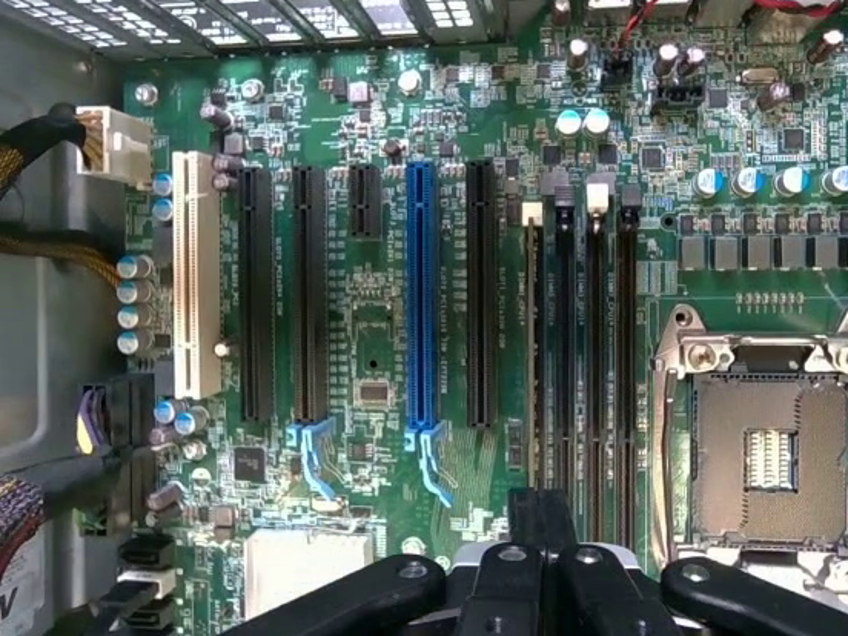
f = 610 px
The empty processor socket less wide than 4 inches? Write 1 for yes and 0 for no. Answer: 1
How far off is the empty processor socket from whoever took this picture? Reply in plain English. Answer: Relative to the camera, the empty processor socket sits at a depth of 7.9 inches.
